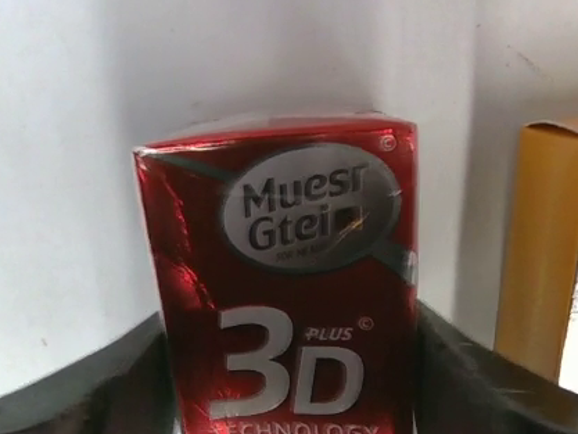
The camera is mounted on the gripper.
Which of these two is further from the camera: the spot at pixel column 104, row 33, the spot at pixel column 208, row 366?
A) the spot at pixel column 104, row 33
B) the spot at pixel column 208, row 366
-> A
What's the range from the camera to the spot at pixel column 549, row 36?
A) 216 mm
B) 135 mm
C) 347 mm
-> B
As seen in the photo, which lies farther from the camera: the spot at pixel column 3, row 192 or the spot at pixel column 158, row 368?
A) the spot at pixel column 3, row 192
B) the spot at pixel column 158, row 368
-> A
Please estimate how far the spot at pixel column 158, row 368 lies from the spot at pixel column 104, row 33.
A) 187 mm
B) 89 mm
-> B
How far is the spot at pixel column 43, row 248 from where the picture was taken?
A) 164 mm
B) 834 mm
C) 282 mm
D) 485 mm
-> A
